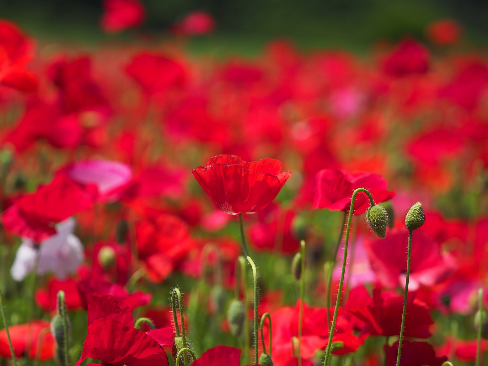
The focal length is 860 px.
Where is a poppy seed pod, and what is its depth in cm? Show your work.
Location: (236, 317)
Opposite edges: (236, 298), (236, 336)
Apparent span = 336 - 298 = 38 px
Real span ≈ 2.6 cm
Depth = focal length × real span / apparent span = 860 × 2.6 / 38 = 58.8 cm
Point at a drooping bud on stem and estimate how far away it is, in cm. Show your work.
Location: (378, 219)
Opposite edges: (374, 205), (382, 237)
Apparent span = √((382 - 374)² + (237 - 205)²) = 33 px
Real span ≈ 2.0 cm
Depth = focal length × real span / apparent span = 860 × 2.0 / 33 = 52.1 cm
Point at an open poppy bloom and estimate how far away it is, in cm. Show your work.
Location: (241, 182)
Opposite edges: (193, 175), (283, 184)
Apparent span = √((283 - 193)² + (184 - 175)²) = 90 px
Real span ≈ 5.3 cm
Depth = focal length × real span / apparent span = 860 × 5.3 / 90 = 50.6 cm
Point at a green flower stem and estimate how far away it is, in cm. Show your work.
Location: (332, 269)
Opposite edges: (329, 329), (344, 212)
Apparent span = √((344 - 329)² + (329 - 212)²) = 118 px
Real span ≈ 7.3 cm
Depth = focal length × real span / apparent span = 860 × 7.3 / 118 = 53.2 cm
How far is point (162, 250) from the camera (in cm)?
71.7
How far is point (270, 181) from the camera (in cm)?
49.6
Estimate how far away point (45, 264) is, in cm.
72.5
